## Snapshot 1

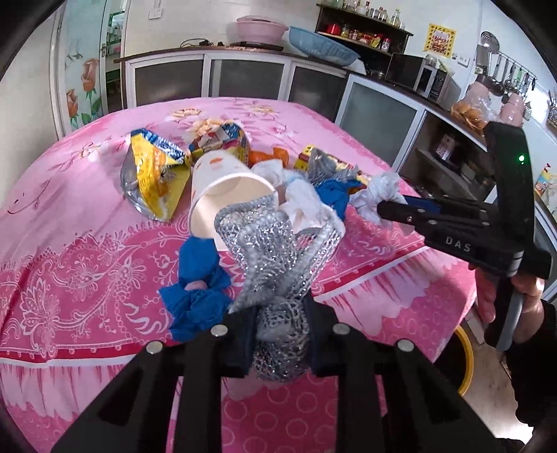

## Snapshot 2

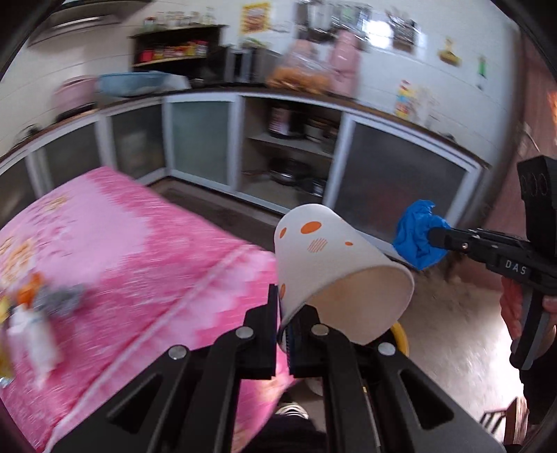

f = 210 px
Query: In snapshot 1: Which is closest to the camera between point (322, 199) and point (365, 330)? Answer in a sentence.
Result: Between point (322, 199) and point (365, 330), the one that comes first in depth is point (365, 330).
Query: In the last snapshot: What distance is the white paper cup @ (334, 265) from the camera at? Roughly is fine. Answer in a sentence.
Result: The white paper cup @ (334, 265) lies at roughly 81 mm from the camera.
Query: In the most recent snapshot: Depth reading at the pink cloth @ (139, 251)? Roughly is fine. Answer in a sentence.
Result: The distance from the camera to the pink cloth @ (139, 251) is 260 mm.
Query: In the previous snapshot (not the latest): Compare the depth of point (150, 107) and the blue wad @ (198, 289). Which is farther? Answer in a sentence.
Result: Checking point (150, 107) against the blue wad @ (198, 289), the farther from the camera turns out to be point (150, 107).
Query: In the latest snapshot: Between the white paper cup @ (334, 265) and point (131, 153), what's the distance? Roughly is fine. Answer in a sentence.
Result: The Euclidean distance from the white paper cup @ (334, 265) to point (131, 153) measures 1491 mm.
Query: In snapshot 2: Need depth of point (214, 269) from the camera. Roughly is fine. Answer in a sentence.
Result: Seen from the camera, point (214, 269) lies at a depth of 256 mm.
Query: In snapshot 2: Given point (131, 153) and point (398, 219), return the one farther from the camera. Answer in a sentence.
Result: Measured from the camera, the farther of point (131, 153) and point (398, 219) is point (131, 153).
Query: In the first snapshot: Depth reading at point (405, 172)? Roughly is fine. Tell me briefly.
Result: Point (405, 172) lies at roughly 1100 mm from the camera.
